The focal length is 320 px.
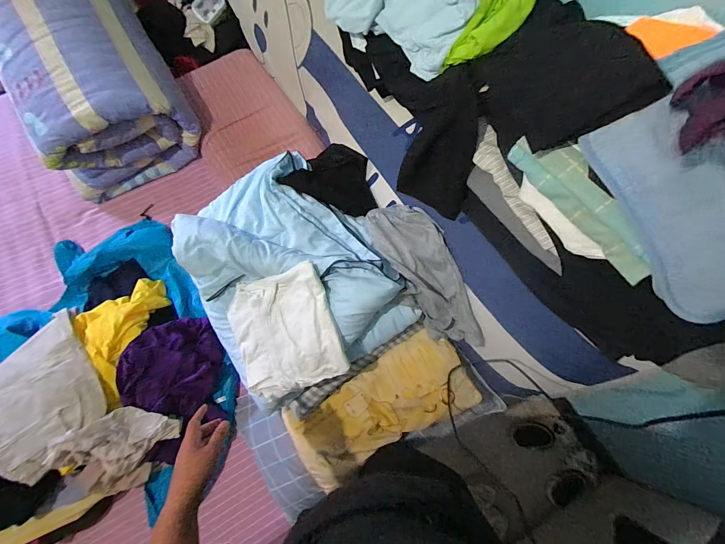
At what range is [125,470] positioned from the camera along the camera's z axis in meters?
0.734

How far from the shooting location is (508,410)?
123.9cm

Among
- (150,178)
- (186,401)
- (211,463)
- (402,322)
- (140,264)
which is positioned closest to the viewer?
(211,463)

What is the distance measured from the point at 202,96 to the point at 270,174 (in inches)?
22.29

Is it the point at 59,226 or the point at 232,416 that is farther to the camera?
the point at 59,226

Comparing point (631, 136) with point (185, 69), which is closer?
point (631, 136)

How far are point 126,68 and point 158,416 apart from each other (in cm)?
92.6

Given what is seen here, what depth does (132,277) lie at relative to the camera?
1.021 metres

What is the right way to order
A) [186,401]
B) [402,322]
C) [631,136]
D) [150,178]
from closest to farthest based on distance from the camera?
[631,136], [402,322], [186,401], [150,178]

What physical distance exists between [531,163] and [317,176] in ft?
1.579

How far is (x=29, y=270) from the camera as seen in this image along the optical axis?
1031 mm

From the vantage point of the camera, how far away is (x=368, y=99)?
0.775 meters

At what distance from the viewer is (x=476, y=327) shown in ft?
2.268

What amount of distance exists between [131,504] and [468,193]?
1.055 m

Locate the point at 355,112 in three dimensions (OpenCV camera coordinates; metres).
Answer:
(-0.017, -0.406, 0.820)

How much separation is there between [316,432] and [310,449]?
0.132 feet

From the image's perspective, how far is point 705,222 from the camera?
1.176ft

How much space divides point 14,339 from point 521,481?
165.6 cm

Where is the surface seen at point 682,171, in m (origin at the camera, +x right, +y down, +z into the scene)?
(0.358, -0.113, 0.361)

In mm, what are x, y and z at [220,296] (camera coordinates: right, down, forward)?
(-332, 58, 754)

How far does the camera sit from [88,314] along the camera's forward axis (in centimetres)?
82.3

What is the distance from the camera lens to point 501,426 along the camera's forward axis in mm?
1237
